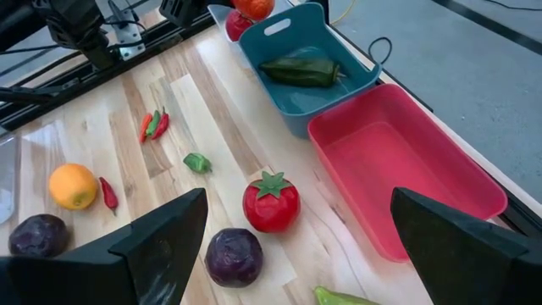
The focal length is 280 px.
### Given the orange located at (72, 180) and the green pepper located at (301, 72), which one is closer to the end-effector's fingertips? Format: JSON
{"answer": "green pepper"}

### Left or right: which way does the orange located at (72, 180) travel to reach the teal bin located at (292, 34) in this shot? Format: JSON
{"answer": "right"}

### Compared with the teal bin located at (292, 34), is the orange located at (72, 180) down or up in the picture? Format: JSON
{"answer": "down"}

